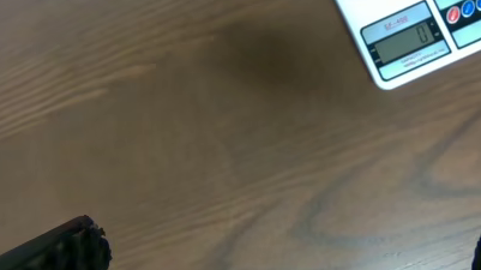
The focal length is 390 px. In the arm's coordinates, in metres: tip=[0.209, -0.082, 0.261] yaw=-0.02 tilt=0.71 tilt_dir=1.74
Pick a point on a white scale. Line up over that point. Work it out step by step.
White scale: pixel (430, 0)
Spot straight below the gripper: (339, 213)
Gap right in the image ≈ 0.089 m
Gap up in the image ≈ 0.192 m
Image right, in the arm's axes = (cos(yaw), sin(yaw)) = (cos(-0.02), sin(-0.02)) = (1.000, -0.020)
Image up, in the arm's axes = (-sin(yaw), cos(yaw)) = (0.020, 1.000)
Move = gap right * image right + gap up * image up = 0.089 * (1.000, -0.020) + 0.192 * (0.020, 1.000) = (0.093, 0.190) m
Target = tip + move = (0.209, -0.082) + (0.093, 0.190) = (0.302, 0.108) m
Distance to move = sqrt(0.093^2 + 0.190^2) = 0.212 m
Lined up before the move (within 0.02 m)? 0.212 >= 0.02, so no
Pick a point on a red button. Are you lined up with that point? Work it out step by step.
Red button: pixel (454, 12)
Spot straight below the gripper: (339, 213)
Gap right in the image ≈ 0.109 m
Gap up in the image ≈ 0.179 m
Image right, in the arm's axes = (cos(yaw), sin(yaw)) = (cos(-0.02), sin(-0.02)) = (1.000, -0.020)
Image up, in the arm's axes = (-sin(yaw), cos(yaw)) = (0.020, 1.000)
Move = gap right * image right + gap up * image up = 0.109 * (1.000, -0.020) + 0.179 * (0.020, 1.000) = (0.113, 0.177) m
Target = tip + move = (0.209, -0.082) + (0.113, 0.177) = (0.322, 0.095) m
Distance to move = sqrt(0.113^2 + 0.177^2) = 0.210 m
Lined up (within 0.02 m)? 0.210 >= 0.02, so no
